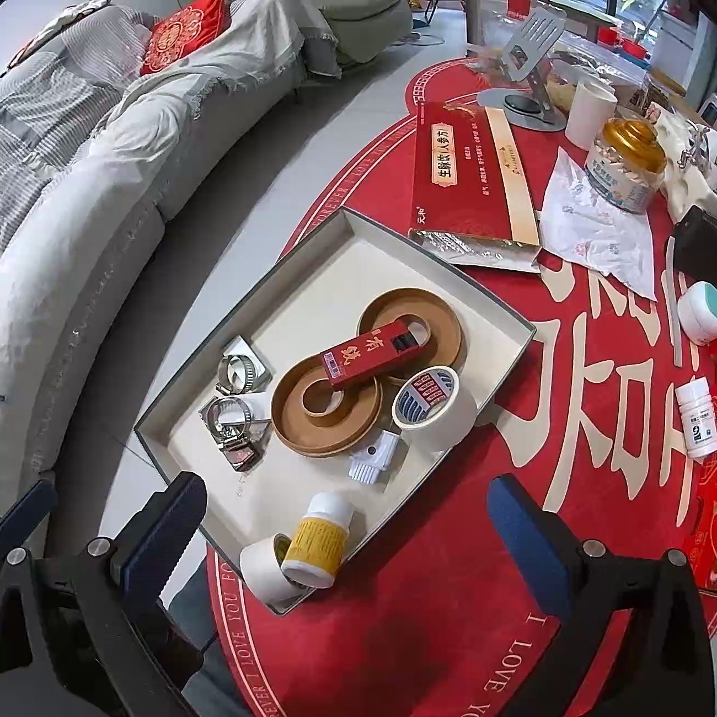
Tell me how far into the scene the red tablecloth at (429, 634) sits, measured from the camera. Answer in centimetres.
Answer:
approx. 20.4 cm
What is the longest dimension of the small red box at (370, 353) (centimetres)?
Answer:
approx. 6.8 cm
